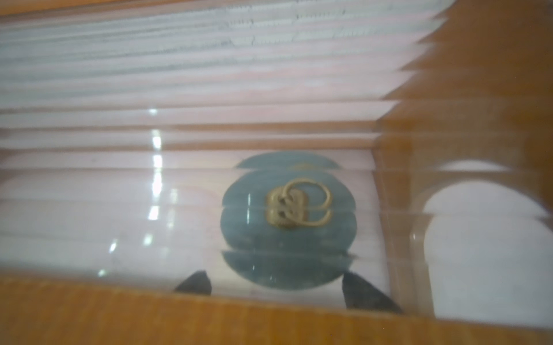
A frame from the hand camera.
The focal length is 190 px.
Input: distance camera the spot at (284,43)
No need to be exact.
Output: About 279 millimetres.
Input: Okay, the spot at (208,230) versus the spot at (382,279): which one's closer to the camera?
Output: The spot at (382,279) is in front.
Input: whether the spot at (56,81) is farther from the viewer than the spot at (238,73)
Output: yes
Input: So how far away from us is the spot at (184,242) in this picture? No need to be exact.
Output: The camera is 200 millimetres from the spot at (184,242).
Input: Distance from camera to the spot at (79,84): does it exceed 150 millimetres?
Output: yes
